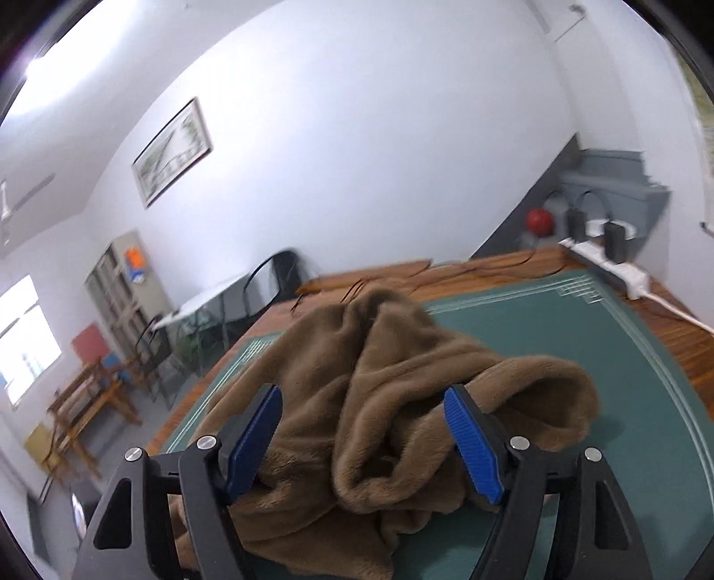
quick check: the spot at <250, 461> or the spot at <152, 358> closer to cam? Reply in plain English.
Answer:
It's the spot at <250, 461>.
What's the z-distance of the spot at <226, 205> from the camera (metres)? Reply in plain English.
Answer:
Roughly 2.01m from the viewpoint.
So which is further, the spot at <218, 118> or the spot at <415, 545>? Reply in plain English.
Answer:
The spot at <218, 118> is the more distant one.
What's the distance to the spot at <337, 184> from the camera position (metres)? Reply in plain English.
Answer:
Looks like 1.76m.
Need depth of the spot at <260, 90> from the camera. In metres, please. Reply in plain English.
Answer:
Close to 1.46m.
